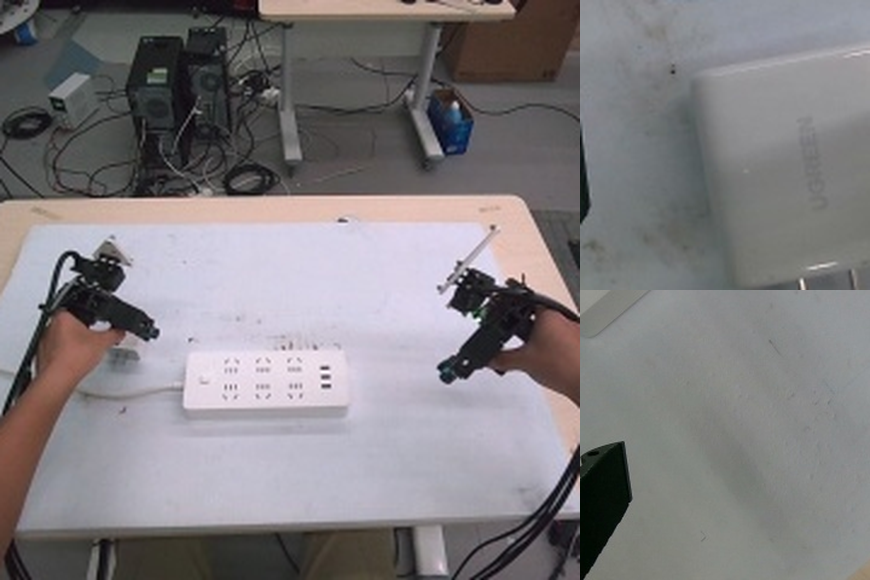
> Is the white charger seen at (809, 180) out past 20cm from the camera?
No.
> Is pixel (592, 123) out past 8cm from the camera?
Yes.
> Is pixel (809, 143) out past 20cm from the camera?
No.
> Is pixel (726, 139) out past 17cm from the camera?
No.
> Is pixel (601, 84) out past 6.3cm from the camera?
Yes.
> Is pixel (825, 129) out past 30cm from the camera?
No.
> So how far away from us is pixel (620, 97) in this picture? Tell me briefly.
Roughly 13.7cm.
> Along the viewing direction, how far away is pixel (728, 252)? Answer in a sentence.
The camera is 11.2cm from pixel (728, 252).
